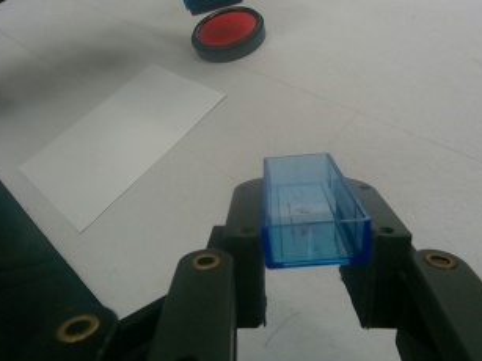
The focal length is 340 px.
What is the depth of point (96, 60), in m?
0.35
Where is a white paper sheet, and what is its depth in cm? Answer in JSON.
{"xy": [85, 168], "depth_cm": 26.2}
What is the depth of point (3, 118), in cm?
32.2
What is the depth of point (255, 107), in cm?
26.4
